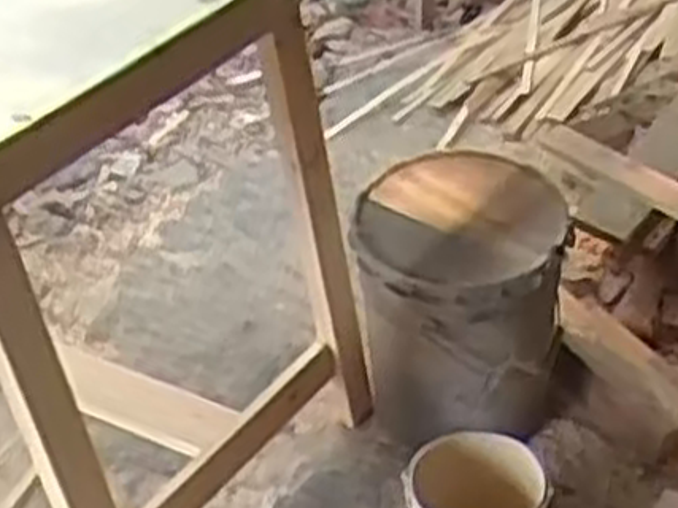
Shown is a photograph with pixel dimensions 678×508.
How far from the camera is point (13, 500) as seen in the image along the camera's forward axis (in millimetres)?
1881

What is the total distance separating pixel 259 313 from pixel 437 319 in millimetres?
594

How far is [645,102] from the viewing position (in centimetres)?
230.6

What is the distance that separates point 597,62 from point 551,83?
0.563 ft

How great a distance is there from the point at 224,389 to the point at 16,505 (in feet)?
1.159

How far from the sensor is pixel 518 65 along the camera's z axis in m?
2.776

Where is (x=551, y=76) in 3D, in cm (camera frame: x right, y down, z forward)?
(49.3, -41.1, 281.5)

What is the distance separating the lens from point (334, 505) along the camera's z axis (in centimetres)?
178.1

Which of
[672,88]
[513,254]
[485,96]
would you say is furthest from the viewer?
[485,96]

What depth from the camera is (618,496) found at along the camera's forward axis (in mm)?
1797

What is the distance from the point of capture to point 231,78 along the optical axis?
2.841 metres

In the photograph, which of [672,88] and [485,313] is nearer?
[485,313]

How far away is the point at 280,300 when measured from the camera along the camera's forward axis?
211.0cm

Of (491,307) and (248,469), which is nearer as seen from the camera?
(491,307)

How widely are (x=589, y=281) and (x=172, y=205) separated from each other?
0.924 meters

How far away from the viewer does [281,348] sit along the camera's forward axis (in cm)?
205.3

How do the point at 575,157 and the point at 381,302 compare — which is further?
the point at 575,157

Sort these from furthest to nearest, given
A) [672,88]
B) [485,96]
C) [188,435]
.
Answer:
[485,96] > [672,88] > [188,435]

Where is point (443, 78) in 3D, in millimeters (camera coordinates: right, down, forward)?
(245, -409, 2856)

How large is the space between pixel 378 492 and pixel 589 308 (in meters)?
0.480

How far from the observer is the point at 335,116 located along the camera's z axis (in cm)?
289.0

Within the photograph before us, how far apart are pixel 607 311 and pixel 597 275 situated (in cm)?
9.1

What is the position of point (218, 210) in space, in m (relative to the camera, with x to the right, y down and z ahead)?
(-0.234, -0.085, 2.434)
